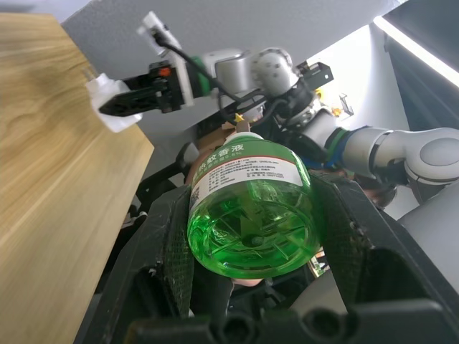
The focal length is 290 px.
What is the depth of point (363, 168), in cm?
37.4
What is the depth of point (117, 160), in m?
0.464
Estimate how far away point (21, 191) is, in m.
0.281
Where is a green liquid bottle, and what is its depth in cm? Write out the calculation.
Position in the image: (252, 229)
Endpoints: (189, 213), (313, 197)
Span in pixels = √((313 - 189)² + (213 - 197)²) = 125 px
Physical span ≈ 3.6 cm
Depth = focal length · physical span / span in pixels = 290 · 3.6 / 125 = 8.4 cm
